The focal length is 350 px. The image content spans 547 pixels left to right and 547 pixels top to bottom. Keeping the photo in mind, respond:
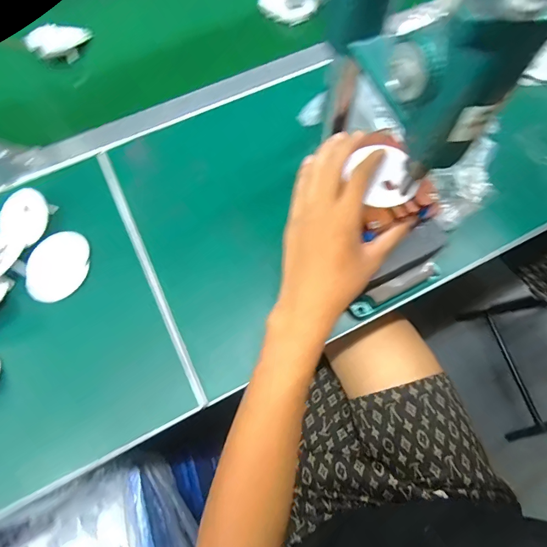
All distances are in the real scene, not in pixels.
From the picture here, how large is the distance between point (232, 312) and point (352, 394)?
0.680 feet

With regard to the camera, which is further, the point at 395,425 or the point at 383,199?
the point at 395,425

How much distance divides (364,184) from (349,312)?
0.136 m

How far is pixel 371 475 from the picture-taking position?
1.344 ft

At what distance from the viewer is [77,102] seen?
638 millimetres

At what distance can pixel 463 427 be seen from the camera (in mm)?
433

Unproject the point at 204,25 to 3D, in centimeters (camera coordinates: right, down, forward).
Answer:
(-12.4, -44.3, 63.1)

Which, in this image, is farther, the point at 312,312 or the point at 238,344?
the point at 238,344

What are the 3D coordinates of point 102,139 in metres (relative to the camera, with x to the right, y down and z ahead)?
(-0.219, -0.172, 0.454)

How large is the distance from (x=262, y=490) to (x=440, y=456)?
23.8 centimetres

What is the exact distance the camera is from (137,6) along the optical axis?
2.027 feet

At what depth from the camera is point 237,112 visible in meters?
0.421

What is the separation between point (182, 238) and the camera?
415 mm

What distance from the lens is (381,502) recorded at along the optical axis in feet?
1.316

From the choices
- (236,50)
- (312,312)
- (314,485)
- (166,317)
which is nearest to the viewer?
(312,312)

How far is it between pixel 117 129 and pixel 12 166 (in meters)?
0.131

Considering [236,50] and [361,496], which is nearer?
[361,496]

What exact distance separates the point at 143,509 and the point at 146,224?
1.194ft

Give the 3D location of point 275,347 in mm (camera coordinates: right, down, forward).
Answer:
(2, 63, 300)

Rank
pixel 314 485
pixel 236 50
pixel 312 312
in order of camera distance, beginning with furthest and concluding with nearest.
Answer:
pixel 236 50
pixel 314 485
pixel 312 312

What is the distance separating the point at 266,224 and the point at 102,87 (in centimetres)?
46.7

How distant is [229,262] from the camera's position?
0.425m

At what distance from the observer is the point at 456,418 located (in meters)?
0.433
